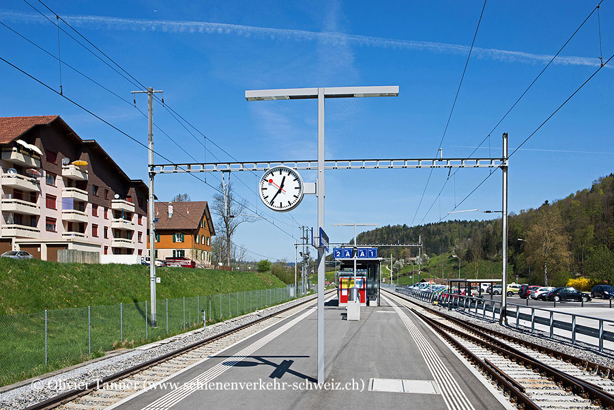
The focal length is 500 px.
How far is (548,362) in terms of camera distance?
48.0 feet

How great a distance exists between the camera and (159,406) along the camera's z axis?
913 cm

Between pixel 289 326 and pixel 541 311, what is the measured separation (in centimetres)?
2014

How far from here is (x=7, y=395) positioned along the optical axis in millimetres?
10273

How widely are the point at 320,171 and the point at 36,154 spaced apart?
39.9 meters

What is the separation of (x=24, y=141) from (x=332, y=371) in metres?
38.5

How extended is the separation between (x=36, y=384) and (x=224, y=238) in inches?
2457

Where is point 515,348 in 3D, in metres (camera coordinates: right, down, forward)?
(7.35, 5.04, 17.80)

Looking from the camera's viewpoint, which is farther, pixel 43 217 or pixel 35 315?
pixel 43 217

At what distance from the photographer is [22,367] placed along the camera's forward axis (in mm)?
13484

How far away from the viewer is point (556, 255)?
76562 millimetres

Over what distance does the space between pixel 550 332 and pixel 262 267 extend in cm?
5845

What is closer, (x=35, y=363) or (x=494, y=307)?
(x=35, y=363)

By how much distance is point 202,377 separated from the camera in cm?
1185

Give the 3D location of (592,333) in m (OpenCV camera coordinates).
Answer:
(10.08, 4.52, 17.83)

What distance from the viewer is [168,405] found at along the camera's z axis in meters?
9.21

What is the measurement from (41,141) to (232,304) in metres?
23.0

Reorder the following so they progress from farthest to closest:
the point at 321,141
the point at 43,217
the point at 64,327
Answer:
the point at 43,217 > the point at 64,327 > the point at 321,141

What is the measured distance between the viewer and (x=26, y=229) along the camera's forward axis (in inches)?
1619

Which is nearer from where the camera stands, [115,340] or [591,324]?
[115,340]

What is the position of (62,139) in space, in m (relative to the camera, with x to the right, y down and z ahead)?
(-22.92, -6.17, 47.31)

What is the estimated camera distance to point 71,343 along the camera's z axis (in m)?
17.2

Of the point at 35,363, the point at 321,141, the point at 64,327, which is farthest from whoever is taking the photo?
the point at 64,327
